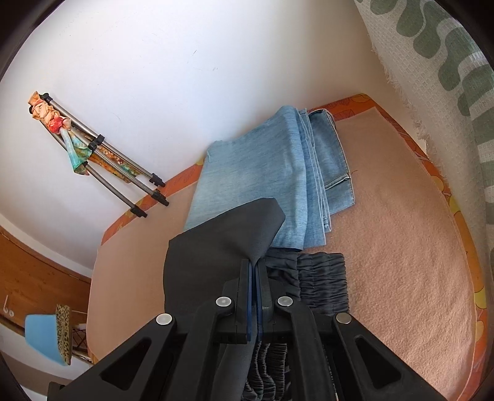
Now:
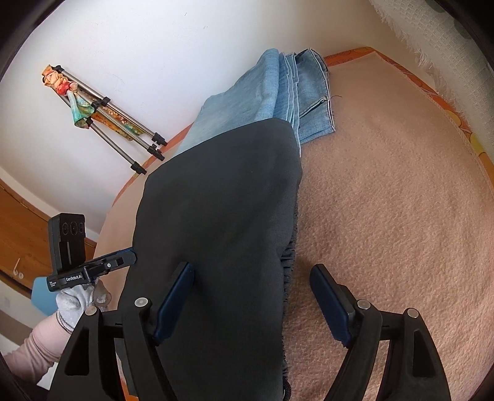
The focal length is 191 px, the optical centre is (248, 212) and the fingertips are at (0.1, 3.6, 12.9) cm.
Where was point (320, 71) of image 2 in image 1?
[337, 139]
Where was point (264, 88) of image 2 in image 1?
[293, 159]
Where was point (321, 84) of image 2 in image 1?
[339, 154]
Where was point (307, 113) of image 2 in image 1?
[333, 187]
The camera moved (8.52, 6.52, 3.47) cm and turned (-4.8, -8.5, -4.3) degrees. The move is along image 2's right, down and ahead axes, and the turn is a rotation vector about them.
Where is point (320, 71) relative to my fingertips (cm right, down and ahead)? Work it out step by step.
Same point in image 1: (337, 139)
Lens distortion: large, but it mostly cancels out here
Without the rotation = (337, 139) rotated by (4.8, 8.5, 4.3) degrees = (385, 121)
Parallax in x = 385 - 320 = 65 px
Pixels from centre = 385 - 248 = 137 px
Depth = (focal length * move right - pixels from centre * move ahead) / parallax = (191 * 8.52 - 137 * 3.47) / 65 = (1627.32 - 475.39) / 65 = 1151.93 / 65 = 17.7 cm
Right of the camera ~ 9.1 cm
Down from the camera ~ -17.6 cm
Offset = (right, down, depth) - fingertips = (9.1, -17.6, 17.7) - (0.1, 3.6, 12.9) = (9.0, -21.2, 4.8) cm
Between the fingers? no
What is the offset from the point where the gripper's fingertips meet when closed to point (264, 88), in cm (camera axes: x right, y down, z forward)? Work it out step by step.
Same point in image 1: (293, 159)
Lens distortion: large, but it mostly cancels out here
Without the rotation = (293, 159) rotated by (4.8, 8.5, 4.3) degrees = (331, 143)
Parallax in x = 331 - 264 = 67 px
Pixels from centre = 331 - 248 = 83 px
Depth = (focal length * move right - pixels from centre * move ahead) / parallax = (191 * 8.52 - 83 * 3.47) / 67 = (1627.32 - 288.01) / 67 = 1339.31 / 67 = 20.0 cm
Right of the camera ~ 2.0 cm
Down from the camera ~ -15.3 cm
Offset = (right, down, depth) - fingertips = (2.0, -15.3, 20.0) - (0.1, 3.6, 12.9) = (1.9, -18.9, 7.1) cm
Between the fingers? no
